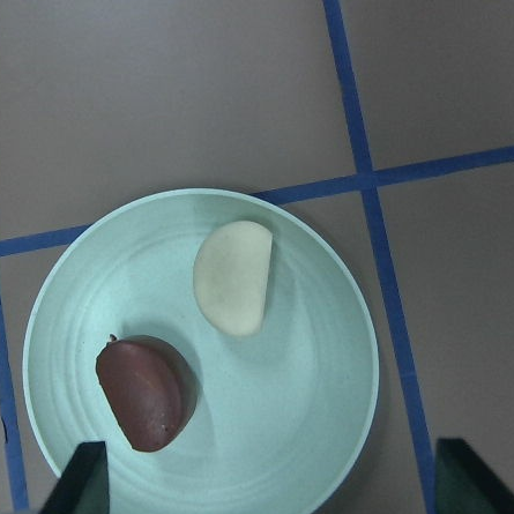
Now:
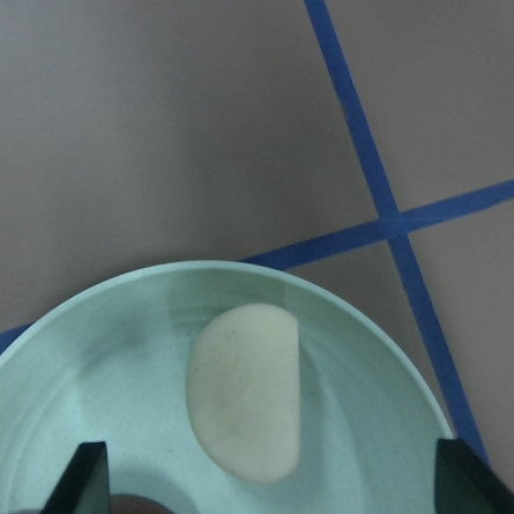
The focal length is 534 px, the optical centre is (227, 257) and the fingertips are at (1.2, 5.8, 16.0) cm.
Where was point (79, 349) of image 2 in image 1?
[130, 241]
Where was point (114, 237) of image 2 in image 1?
[163, 169]
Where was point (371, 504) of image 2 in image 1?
[317, 374]
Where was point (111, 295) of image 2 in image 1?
[152, 206]
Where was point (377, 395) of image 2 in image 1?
[330, 299]
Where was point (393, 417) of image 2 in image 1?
[339, 315]
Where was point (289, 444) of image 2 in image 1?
[254, 312]
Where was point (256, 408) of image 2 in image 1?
[236, 286]
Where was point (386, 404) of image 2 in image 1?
[336, 306]
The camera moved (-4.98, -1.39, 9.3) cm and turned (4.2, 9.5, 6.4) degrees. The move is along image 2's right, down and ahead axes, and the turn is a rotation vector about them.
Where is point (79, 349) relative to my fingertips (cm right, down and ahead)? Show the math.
Same point in image 1: (130, 241)
Lens distortion: small
With the camera's turn undone = (130, 241) rotated by (-4.2, -9.5, -6.4) degrees = (36, 297)
Shift in y = 297 - 349 = -52 px
Pixels from centre = 297 - 257 = 40 px
Depth = (focal length × move down - pixels from centre × move ahead) / shift = (534 × (-1.39) - 40 × 9.3) / (-52) = (-742.26 - 372) / (-52) = -1114.26 / (-52) = 21.4 cm
Right of the camera = (x - centre x) × depth / focal length = (79 - 227) × 21.4 / 534 = -5.9 cm
Down from the camera = (y - centre y) × depth / focal length = (349 - 257) × 21.4 / 534 = 3.7 cm
From the fingertips = (right, down, depth) - fingertips = (-5.9, 3.7, 21.4) - (1.2, 5.8, 16.0) = (-7.1, -2.1, 5.4) cm
Is that point where the fingertips would close? no
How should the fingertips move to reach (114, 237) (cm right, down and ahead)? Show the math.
Same point in image 1: (163, 169)
Lens distortion: small
With the camera's turn undone = (163, 169) rotated by (-4.2, -9.5, -6.4) degrees = (64, 219)
Shift in x = 64 - 114 = -50 px
Pixels from centre = 64 - 227 = -163 px
Depth = (focal length × move right - pixels from centre × move ahead) / shift = (534 × (-4.98) - (-163) × 9.3) / (-50) = (-2659.32 - (-1515.9)) / (-50) = -1143.42 / (-50) = 22.9 cm
Right of the camera = (x - centre x) × depth / focal length = (114 - 227) × 22.9 / 534 = -4.8 cm
Down from the camera = (y - centre y) × depth / focal length = (237 - 257) × 22.9 / 534 = -0.9 cm
From the fingertips = (right, down, depth) - fingertips = (-4.8, -0.9, 22.9) - (1.2, 5.8, 16.0) = (-6.0, -6.7, 6.9) cm
Is that point where the fingertips would close? no
